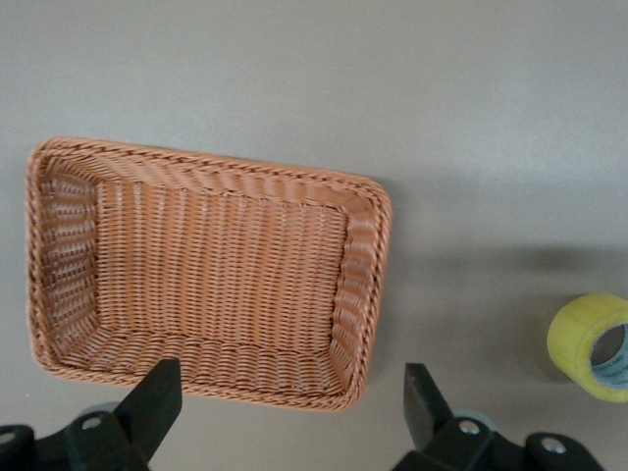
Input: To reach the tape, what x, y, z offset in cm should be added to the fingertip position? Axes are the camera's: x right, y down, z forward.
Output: (30.1, 4.1, 24.1)
